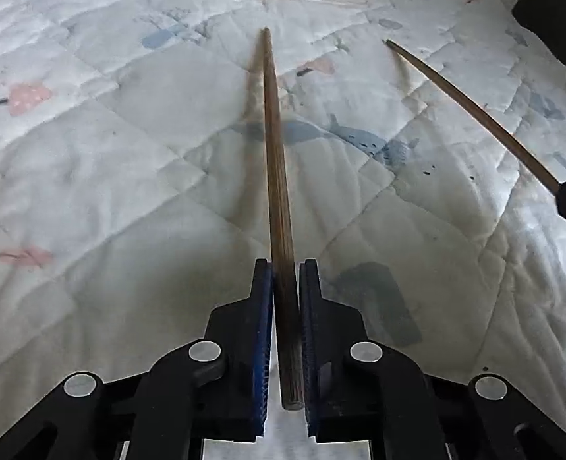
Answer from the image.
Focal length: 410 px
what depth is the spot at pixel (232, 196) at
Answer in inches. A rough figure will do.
roughly 7 inches
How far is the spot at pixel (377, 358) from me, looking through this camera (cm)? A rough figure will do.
roughly 8 centimetres
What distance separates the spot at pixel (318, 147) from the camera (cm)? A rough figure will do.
roughly 20 centimetres
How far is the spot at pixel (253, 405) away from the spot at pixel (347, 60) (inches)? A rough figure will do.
roughly 9 inches
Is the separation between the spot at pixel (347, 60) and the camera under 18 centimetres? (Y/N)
N
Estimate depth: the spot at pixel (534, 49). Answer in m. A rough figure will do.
roughly 0.40 metres
